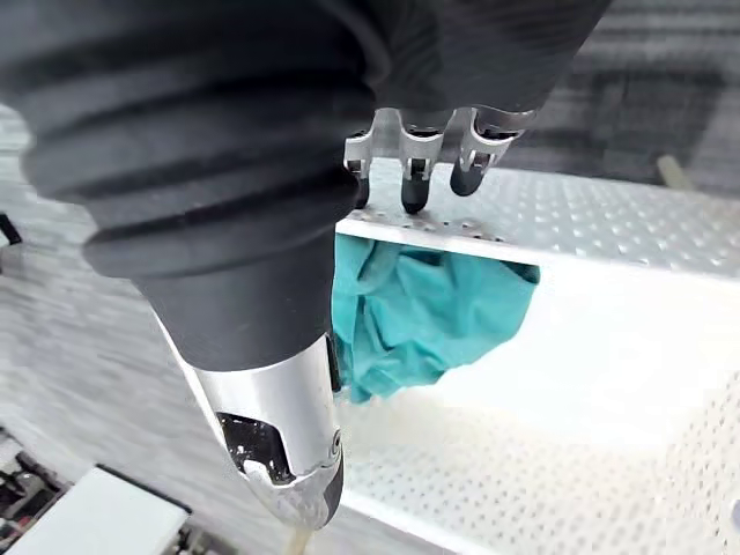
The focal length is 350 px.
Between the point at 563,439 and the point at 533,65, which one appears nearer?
the point at 533,65

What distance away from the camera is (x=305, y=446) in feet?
0.25

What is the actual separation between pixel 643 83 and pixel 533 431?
19.22 inches

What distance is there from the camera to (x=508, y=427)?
1.109ft

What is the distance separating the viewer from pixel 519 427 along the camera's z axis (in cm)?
33.6

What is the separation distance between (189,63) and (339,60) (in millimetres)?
21

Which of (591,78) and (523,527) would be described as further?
(591,78)

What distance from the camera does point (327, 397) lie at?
0.08 m

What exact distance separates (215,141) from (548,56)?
0.08m

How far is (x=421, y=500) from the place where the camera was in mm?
315

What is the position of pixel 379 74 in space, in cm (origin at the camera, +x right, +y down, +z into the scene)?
(0.3, -3.8, 6.1)

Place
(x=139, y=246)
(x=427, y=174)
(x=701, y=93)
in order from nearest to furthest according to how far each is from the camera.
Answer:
1. (x=139, y=246)
2. (x=427, y=174)
3. (x=701, y=93)

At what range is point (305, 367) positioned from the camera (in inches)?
2.78

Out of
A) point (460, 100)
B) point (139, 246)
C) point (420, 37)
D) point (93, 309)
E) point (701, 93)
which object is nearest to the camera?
point (139, 246)

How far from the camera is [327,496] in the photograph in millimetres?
89

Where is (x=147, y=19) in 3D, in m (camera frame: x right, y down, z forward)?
(-0.024, -0.030, 0.038)

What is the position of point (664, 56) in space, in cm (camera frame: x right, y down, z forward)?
(39.3, -30.4, 44.6)

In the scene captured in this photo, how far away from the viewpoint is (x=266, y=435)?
0.237 feet

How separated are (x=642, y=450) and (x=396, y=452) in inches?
8.33

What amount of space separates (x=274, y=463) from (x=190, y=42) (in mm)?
74

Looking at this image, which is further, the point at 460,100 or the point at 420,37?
the point at 460,100

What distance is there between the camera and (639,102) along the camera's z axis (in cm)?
48.3

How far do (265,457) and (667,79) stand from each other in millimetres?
656
